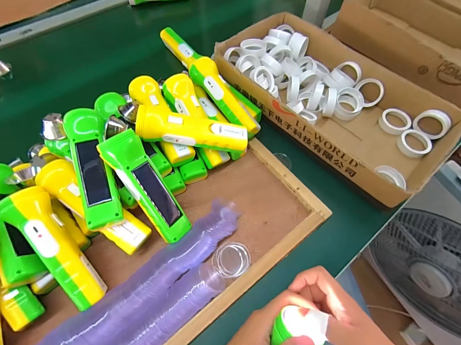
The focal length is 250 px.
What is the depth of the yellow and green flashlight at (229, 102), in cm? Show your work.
Endpoints: (194, 60), (256, 134)
Real size ≈ 17.3 cm
Apparent size = sqrt((256 - 194)^2 + (134 - 60)^2) = 97 px
Distance = focal length * real size / apparent size = 250 * 17.3 / 97 = 44.6 cm
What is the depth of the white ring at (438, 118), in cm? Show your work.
Endpoints: (418, 115), (446, 133)
Real size ≈ 6.2 cm
Apparent size = sqrt((446 - 418)^2 + (133 - 115)^2) = 33 px
Distance = focal length * real size / apparent size = 250 * 6.2 / 33 = 47.0 cm
